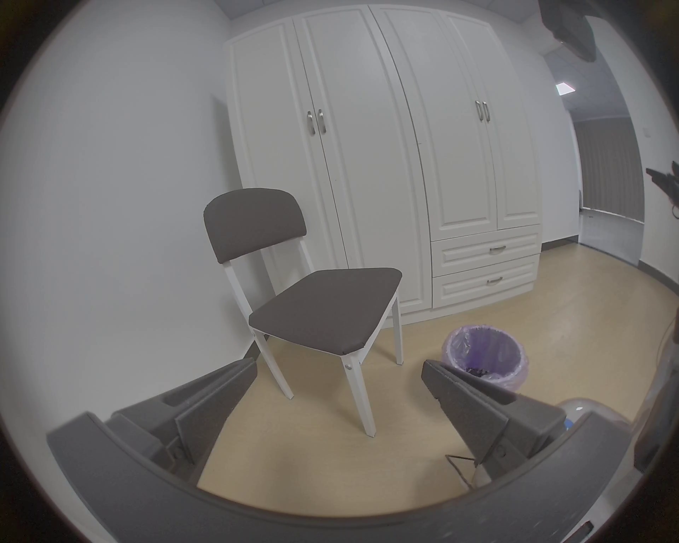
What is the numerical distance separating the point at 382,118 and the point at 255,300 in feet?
3.696

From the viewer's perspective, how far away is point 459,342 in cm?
48.8

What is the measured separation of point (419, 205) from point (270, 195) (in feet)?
2.003

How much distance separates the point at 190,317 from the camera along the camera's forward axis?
1.946 ft

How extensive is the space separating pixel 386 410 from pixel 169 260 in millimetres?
961

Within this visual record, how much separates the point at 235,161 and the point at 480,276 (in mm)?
1630

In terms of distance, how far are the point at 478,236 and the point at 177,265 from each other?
133.5 centimetres

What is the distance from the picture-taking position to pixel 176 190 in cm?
57.4

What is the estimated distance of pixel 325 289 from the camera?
56.3cm

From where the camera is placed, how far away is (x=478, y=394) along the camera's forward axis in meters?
0.046

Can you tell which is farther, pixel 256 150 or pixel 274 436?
pixel 256 150

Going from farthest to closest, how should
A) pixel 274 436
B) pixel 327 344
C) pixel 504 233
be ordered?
pixel 504 233
pixel 274 436
pixel 327 344

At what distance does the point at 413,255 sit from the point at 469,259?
310 mm

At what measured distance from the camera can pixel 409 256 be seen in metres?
0.819

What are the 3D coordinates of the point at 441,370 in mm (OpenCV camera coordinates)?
(46, 44, 70)

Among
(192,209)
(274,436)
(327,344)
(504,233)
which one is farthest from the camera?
(504,233)

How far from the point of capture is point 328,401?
0.627 m

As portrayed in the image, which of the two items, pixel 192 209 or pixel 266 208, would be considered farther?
pixel 192 209

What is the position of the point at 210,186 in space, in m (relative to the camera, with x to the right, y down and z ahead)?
(-0.662, -0.441, 0.777)

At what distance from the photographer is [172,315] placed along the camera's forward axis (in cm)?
51.5

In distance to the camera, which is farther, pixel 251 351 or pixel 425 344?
pixel 251 351

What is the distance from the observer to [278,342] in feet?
3.456

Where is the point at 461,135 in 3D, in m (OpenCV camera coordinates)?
(0.553, -0.613, 0.608)
